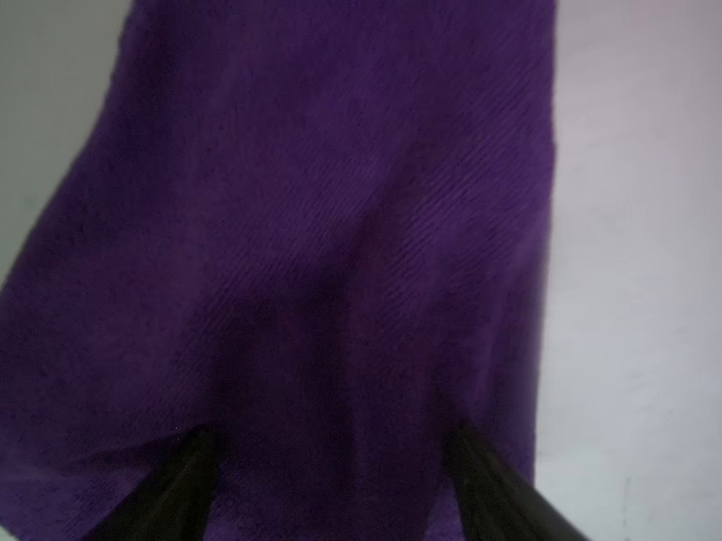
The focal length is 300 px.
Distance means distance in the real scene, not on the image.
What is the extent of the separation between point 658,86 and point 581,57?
0.02m

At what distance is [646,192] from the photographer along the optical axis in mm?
84

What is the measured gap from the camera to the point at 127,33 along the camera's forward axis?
2.54 inches

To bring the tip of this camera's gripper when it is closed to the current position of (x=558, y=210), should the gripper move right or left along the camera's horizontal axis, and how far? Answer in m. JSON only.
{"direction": "right", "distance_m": 0.060}

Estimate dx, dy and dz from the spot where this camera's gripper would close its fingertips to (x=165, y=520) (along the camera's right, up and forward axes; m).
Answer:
(-0.034, -0.002, -0.032)

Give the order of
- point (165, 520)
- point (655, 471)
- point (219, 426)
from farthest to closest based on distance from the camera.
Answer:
point (655, 471), point (219, 426), point (165, 520)

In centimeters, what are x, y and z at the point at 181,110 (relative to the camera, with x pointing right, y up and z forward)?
(-4.4, 3.7, 7.1)

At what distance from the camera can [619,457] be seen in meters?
0.10

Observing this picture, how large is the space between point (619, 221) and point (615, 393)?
0.05 meters

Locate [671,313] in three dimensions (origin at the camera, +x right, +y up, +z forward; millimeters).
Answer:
(87, -11, 93)

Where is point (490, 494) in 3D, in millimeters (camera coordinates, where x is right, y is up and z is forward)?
(29, -48, 72)

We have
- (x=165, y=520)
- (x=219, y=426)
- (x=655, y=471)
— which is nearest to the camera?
(x=165, y=520)

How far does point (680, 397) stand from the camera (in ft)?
0.33

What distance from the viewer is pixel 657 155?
0.08 m

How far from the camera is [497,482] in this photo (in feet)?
0.24

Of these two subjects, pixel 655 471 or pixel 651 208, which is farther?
pixel 655 471

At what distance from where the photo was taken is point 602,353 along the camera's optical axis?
95 millimetres

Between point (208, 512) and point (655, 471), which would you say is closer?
point (208, 512)

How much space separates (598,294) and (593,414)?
37 mm

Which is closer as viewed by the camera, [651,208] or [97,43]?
[97,43]

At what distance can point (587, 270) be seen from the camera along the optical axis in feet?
0.29

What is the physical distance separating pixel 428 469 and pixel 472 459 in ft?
0.05

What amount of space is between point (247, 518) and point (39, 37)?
0.423 feet

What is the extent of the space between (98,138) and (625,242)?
0.14 m

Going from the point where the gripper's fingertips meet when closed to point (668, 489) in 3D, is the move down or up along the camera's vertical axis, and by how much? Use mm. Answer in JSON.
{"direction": "down", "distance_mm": 18}

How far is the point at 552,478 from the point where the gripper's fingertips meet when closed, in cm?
7.1

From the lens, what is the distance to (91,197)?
2.78 inches
